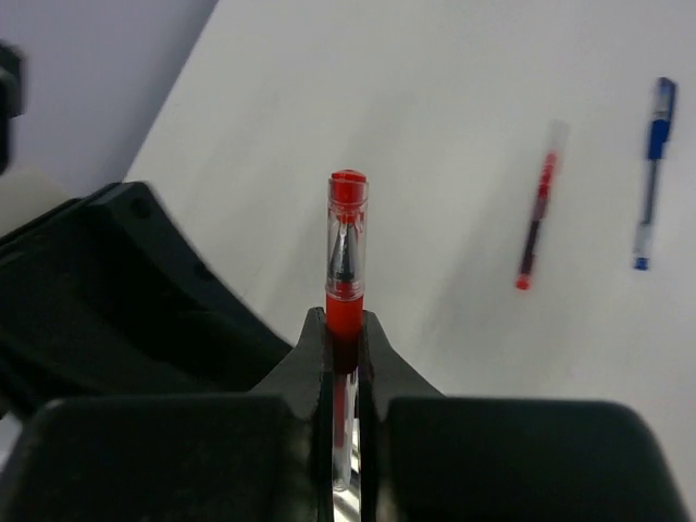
Depth estimate for the spot at (526, 360), please. Tell me briefly. -> Estimated at 322 millimetres.
How far back from the lens is the spot at (495, 129)? Tell me briefly. -> Somewhere near 372 millimetres.
Verify: the spot at (22, 245) has smaller depth from the camera than the spot at (476, 22). -> yep
